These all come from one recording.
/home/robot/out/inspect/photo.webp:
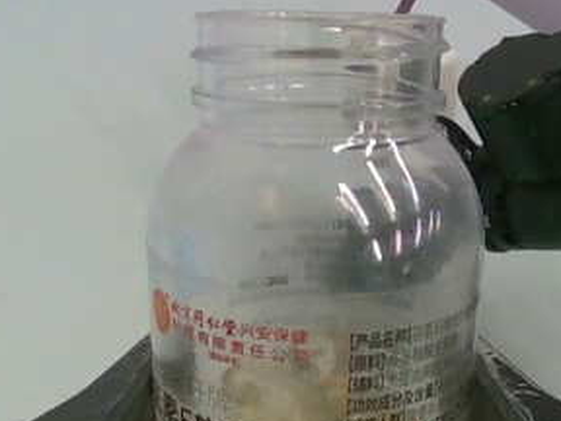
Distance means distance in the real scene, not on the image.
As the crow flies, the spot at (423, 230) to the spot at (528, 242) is 13.1 inches.
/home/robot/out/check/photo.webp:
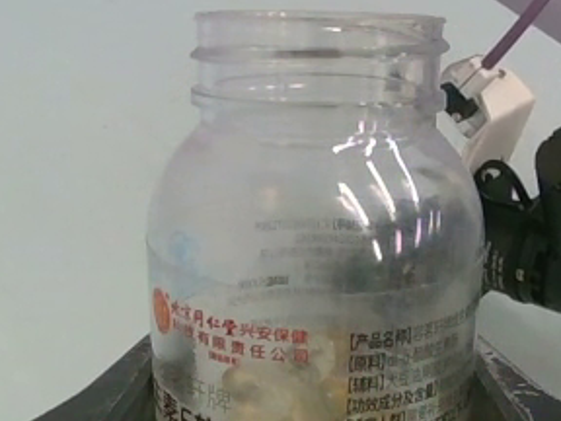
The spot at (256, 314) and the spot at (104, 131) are 21.6 inches apart.
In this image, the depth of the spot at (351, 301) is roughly 3.8 inches.
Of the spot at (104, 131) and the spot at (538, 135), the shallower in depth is the spot at (104, 131).
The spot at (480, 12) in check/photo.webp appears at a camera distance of 34.1 inches.
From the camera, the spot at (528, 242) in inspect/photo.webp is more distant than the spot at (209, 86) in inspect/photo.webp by 11.9 inches.
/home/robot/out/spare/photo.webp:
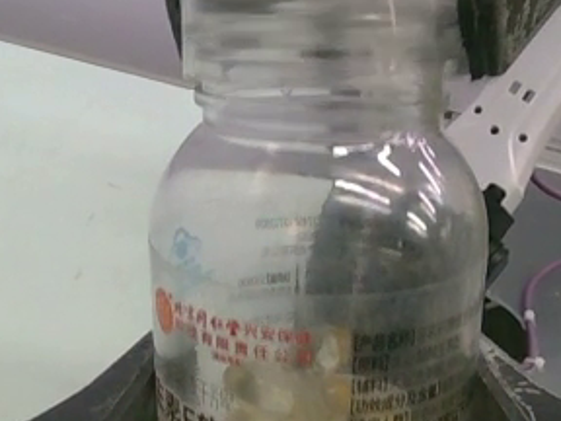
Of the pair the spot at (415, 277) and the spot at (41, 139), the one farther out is the spot at (41, 139).
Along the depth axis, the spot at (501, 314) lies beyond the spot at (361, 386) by 20.0 inches.
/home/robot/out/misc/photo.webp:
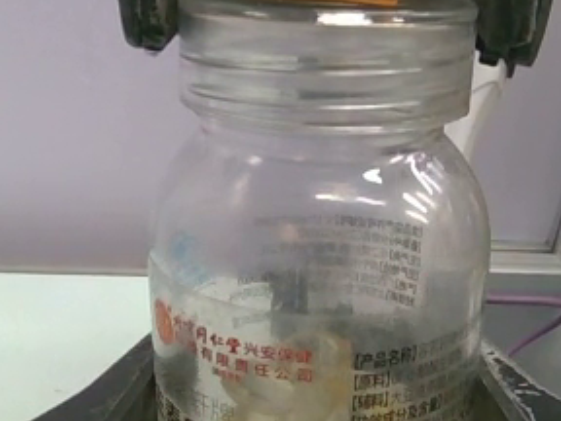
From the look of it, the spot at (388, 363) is 4.2 inches from the camera.
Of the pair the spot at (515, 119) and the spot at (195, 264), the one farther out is the spot at (515, 119).
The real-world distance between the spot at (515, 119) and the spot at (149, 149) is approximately 15.2 inches.
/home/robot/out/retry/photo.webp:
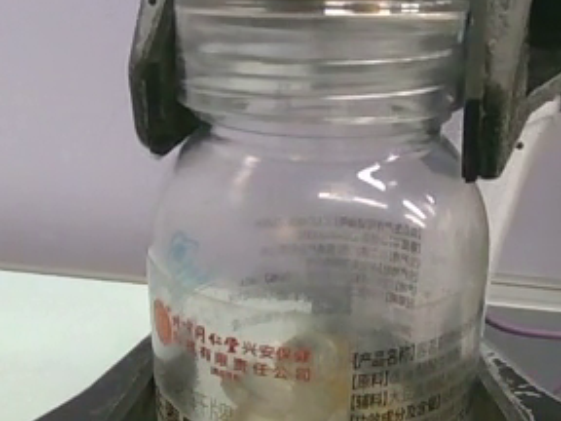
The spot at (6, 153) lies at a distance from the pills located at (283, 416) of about 30.7 inches.
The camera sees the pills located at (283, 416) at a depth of 4.2 inches.
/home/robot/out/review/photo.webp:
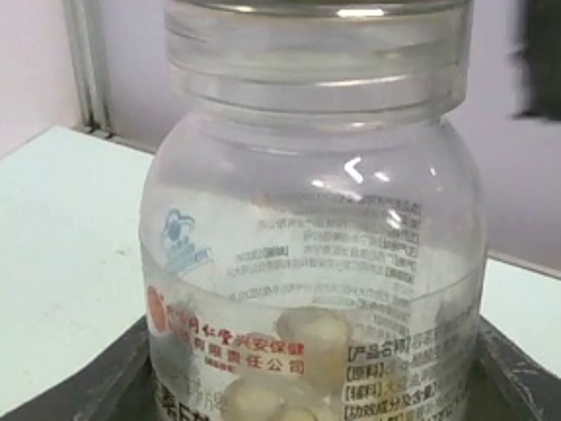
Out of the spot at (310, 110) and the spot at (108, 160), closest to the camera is the spot at (310, 110).
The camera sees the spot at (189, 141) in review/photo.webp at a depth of 4.4 inches.
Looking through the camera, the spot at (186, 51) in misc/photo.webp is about 4.2 inches away.
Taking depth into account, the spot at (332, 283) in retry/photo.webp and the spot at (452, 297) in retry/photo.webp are 0.8 inches apart.
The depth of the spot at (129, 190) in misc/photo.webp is 32.4 inches.
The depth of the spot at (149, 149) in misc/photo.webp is 31.5 inches.
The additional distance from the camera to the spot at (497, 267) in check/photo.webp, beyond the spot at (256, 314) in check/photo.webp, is 13.5 inches.
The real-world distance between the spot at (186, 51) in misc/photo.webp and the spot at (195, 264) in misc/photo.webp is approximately 1.2 inches.
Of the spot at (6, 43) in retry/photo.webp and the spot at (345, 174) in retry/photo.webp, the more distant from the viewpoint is the spot at (6, 43) in retry/photo.webp.
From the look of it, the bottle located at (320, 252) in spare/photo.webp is 3.9 inches from the camera.
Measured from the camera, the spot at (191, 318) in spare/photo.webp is 4.2 inches away.
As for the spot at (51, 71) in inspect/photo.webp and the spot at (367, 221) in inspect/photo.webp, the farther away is the spot at (51, 71) in inspect/photo.webp.
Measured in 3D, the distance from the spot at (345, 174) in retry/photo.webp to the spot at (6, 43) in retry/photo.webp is 29.0 inches.
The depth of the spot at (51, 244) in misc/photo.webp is 33.7 inches.
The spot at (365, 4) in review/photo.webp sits 3.8 inches from the camera.
